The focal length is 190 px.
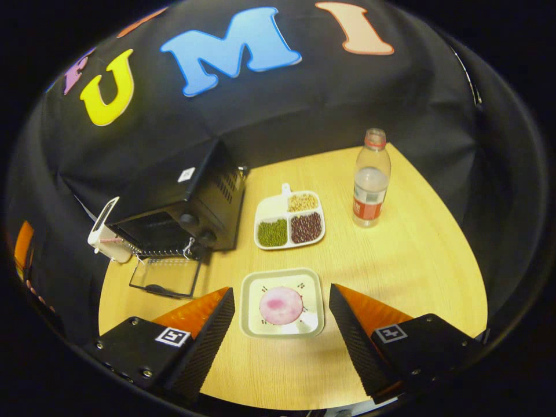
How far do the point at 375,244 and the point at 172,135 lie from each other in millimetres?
657

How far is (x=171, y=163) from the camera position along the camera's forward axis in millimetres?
428

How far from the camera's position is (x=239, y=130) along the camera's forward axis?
0.503 meters

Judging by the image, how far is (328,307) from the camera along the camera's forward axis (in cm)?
26.7

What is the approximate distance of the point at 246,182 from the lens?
0.597 metres

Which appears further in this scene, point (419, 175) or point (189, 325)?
point (419, 175)

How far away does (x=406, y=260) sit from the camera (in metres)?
0.277

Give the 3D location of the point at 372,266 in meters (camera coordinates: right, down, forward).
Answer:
(0.174, 0.119, 0.295)

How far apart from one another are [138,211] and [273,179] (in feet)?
1.276

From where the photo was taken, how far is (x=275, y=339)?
0.246 meters

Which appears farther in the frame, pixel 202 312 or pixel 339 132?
pixel 339 132

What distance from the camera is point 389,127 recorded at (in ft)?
1.548

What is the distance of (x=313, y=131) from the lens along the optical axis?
1.674 feet

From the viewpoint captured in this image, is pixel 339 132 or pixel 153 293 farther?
pixel 339 132

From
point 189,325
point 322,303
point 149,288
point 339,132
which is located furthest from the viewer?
point 339,132

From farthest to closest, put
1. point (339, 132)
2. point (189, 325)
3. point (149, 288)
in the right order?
point (339, 132)
point (149, 288)
point (189, 325)

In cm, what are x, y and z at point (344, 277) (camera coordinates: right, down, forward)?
(11.9, 14.0, 29.8)

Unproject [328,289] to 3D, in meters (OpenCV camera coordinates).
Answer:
(0.090, 0.162, 0.292)

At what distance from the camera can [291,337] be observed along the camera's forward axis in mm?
243

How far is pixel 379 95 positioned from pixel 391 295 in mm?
580

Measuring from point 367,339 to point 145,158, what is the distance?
2.528 ft

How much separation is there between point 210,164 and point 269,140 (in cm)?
24.4

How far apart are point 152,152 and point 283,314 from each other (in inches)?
26.74
